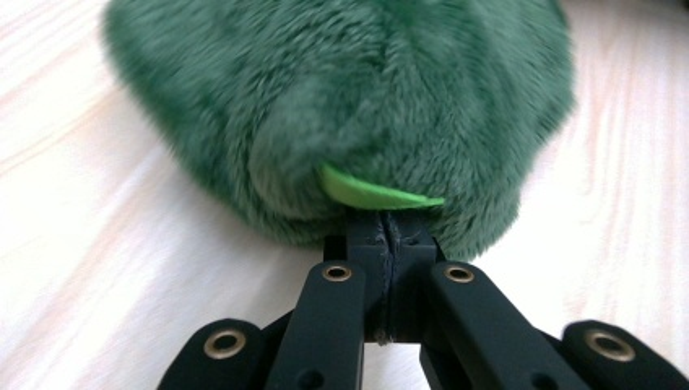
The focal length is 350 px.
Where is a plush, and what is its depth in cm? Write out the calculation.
Pixel: (314, 99)
Edge pixels: (161, 130), (554, 130)
Size in pixels = 554 - 161 = 393 px
Real size ≈ 10.4 cm
Distance = focal length × real size / size in pixels = 350 × 10.4 / 393 = 9.3 cm
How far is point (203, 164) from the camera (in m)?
0.090
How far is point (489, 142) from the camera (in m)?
0.083
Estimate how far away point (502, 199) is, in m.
0.088
